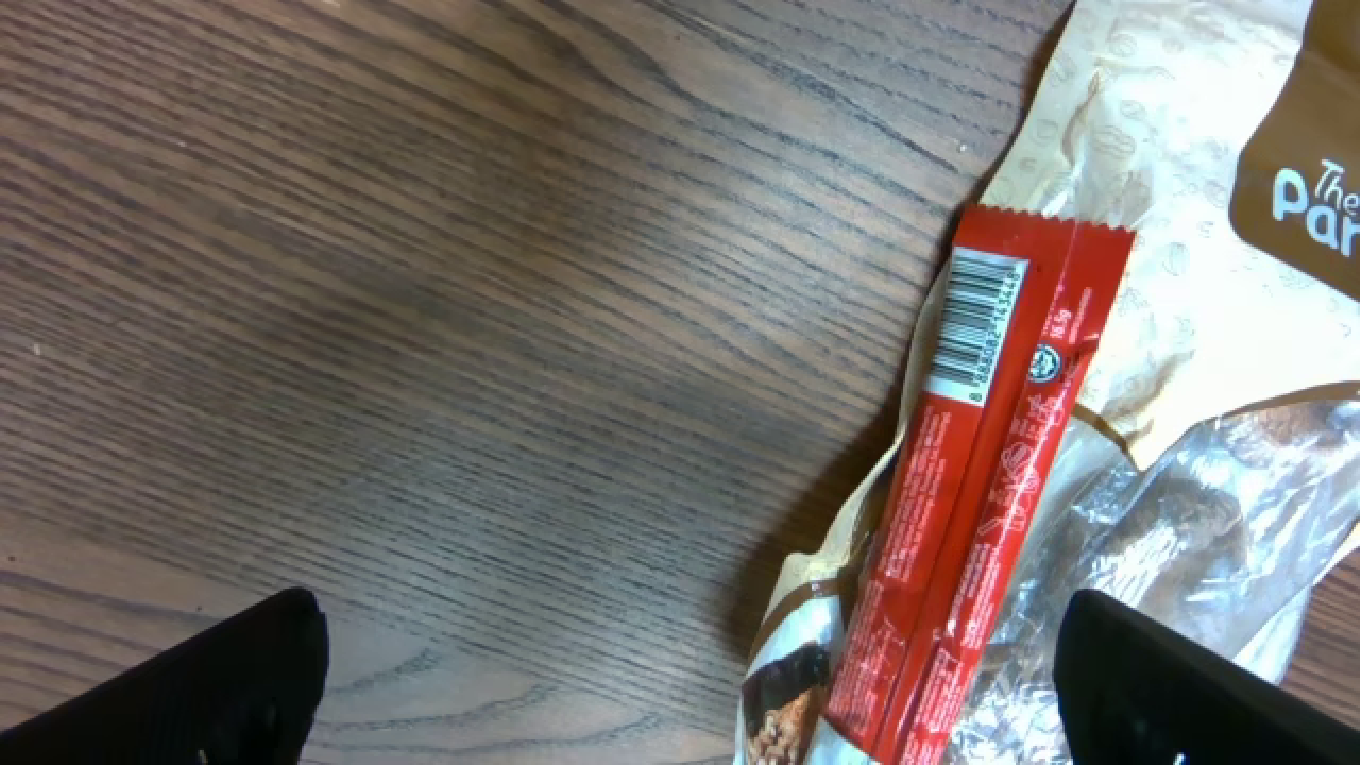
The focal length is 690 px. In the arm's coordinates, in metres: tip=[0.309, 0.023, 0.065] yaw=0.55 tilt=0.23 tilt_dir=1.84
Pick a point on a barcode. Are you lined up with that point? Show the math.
Barcode: pixel (984, 275)
Spot straight below the gripper: (659, 451)
Error right in the picture ≈ 0.070 m
Error up in the picture ≈ 0.044 m
Picture right, in the arm's axes = (cos(yaw), sin(yaw)) = (cos(0.55), sin(0.55)) = (0.853, 0.523)
Picture up, in the arm's axes = (-sin(yaw), cos(yaw)) = (-0.523, 0.853)
Move = error right × picture right + error up × picture up = 0.070 × (0.853, 0.523) + 0.044 × (-0.523, 0.853) = (0.037, 0.074) m
New position = tip + move = (0.309, 0.023) + (0.037, 0.074) = (0.346, 0.097) m
Length of the move = √(0.037² + 0.074²) = 0.083 m
Lined up (within 0.02 m)? 0.083 ≥ 0.02, so no
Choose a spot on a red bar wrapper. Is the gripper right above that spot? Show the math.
Red bar wrapper: pixel (1035, 266)
Spot straight below the gripper: (659, 451)
Error right in the picture ≈ 0.078 m
Error up in the picture ≈ 0.046 m
Picture right, in the arm's axes = (cos(yaw), sin(yaw)) = (cos(0.55), sin(0.55)) = (0.853, 0.523)
Picture up, in the arm's axes = (-sin(yaw), cos(yaw)) = (-0.523, 0.853)
Move = error right × picture right + error up × picture up = 0.078 × (0.853, 0.523) + 0.046 × (-0.523, 0.853) = (0.042, 0.080) m
New position = tip + move = (0.309, 0.023) + (0.042, 0.080) = (0.351, 0.103) m
Length of the move = √(0.042² + 0.080²) = 0.090 m
Lined up (within 0.02 m)? 0.090 ≥ 0.02, so no
